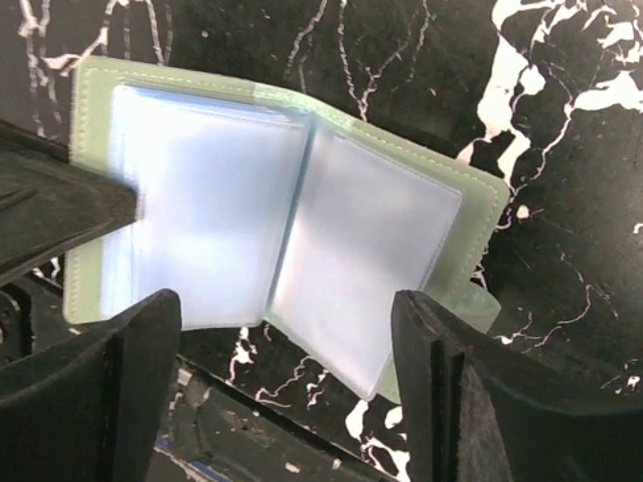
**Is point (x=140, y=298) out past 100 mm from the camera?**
yes

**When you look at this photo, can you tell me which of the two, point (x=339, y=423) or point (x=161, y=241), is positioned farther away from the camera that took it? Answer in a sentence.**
In terms of distance to the camera, between point (x=339, y=423) and point (x=161, y=241) the larger belongs to point (x=339, y=423).

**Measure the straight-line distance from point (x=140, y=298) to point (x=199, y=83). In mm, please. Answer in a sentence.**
The actual distance between point (x=140, y=298) and point (x=199, y=83) is close to 84 mm.

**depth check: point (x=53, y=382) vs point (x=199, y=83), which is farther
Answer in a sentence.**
Between point (x=199, y=83) and point (x=53, y=382), the one that lies farther from the camera is point (x=199, y=83).

